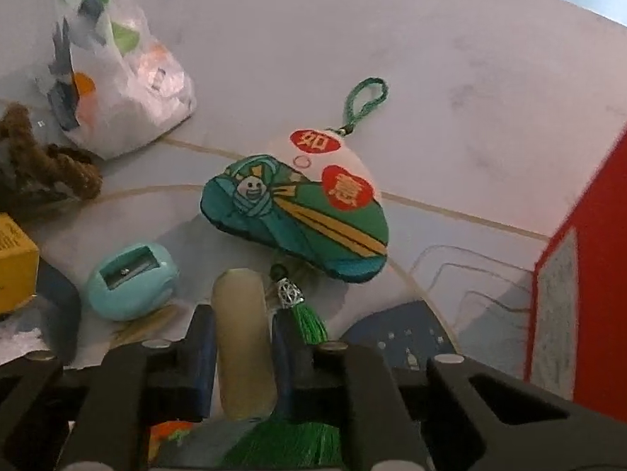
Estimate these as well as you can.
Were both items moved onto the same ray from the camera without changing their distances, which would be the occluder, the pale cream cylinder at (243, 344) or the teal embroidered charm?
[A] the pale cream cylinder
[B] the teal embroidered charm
[A] the pale cream cylinder
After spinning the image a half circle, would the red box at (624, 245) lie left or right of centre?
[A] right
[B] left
[B] left
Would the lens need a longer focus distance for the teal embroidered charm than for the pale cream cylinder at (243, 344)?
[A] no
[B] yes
[B] yes
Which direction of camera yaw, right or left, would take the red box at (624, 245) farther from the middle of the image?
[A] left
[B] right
[A] left
